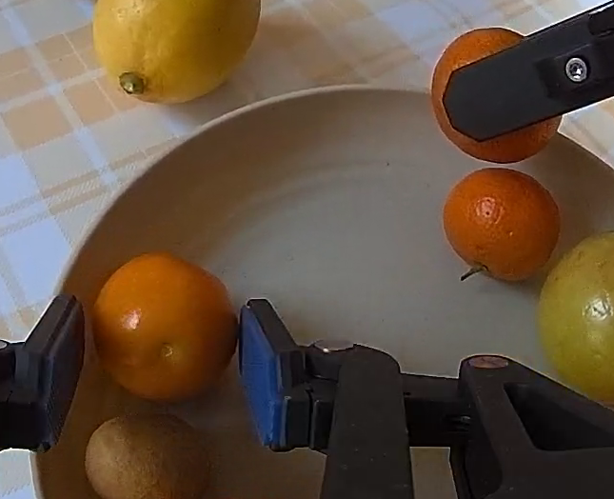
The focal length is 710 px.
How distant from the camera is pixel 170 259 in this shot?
0.15 meters

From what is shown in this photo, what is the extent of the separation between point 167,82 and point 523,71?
11.4 cm

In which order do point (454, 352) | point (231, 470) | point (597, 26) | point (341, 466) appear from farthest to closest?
point (454, 352)
point (231, 470)
point (597, 26)
point (341, 466)

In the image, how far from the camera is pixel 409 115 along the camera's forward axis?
0.23 meters

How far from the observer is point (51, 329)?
123 millimetres

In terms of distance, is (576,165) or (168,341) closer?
(168,341)

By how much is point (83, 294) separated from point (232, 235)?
5.2cm

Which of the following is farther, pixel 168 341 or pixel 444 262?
pixel 444 262

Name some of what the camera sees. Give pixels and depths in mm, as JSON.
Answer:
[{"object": "kiwi", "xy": [146, 461], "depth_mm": 151}, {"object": "cream plate", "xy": [321, 168], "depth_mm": 223}, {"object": "green-yellow round fruit", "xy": [612, 317], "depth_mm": 177}]

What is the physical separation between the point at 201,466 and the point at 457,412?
7.8 centimetres

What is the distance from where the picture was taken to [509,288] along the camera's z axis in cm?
21.9

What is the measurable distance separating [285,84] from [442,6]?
0.299 feet

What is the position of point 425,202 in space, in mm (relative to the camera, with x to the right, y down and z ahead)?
(38, -14, 229)

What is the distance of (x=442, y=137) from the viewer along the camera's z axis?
229mm

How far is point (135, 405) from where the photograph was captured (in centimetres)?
17.3

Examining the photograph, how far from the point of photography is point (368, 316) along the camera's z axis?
207 mm

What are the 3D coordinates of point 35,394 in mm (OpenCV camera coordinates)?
(-40, 23, 103)

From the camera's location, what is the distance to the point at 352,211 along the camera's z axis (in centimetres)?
22.3
